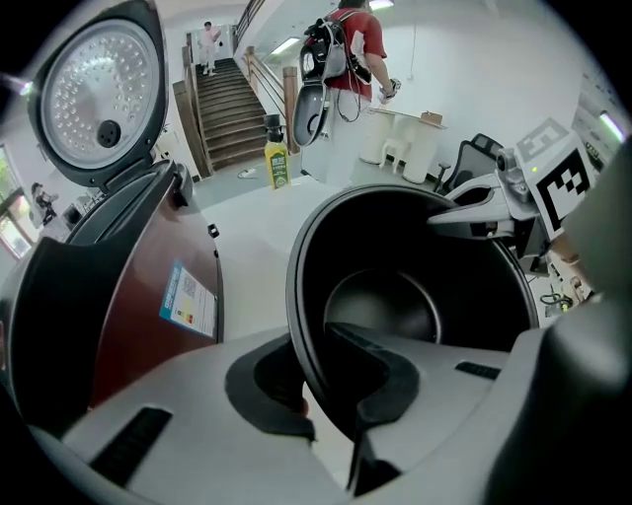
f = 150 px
> How far does the camera sit from the surface at (211, 284)? No need to be exact.
I'd say 135 millimetres.
> Tell me how far into the scene the surface at (201, 222) sits, measured from the camera. No need to be exact.
Around 167 millimetres.
> Estimate the camera's range to the surface at (192, 216). No need to be exact.
I'd estimate 135 millimetres.
> Need depth of the surface at (209, 172) from the camera. No need to be exact.
Approximately 1617 millimetres.
> Q: distance between the surface at (192, 216) and the surface at (201, 222)? No need to be exact.
35 millimetres
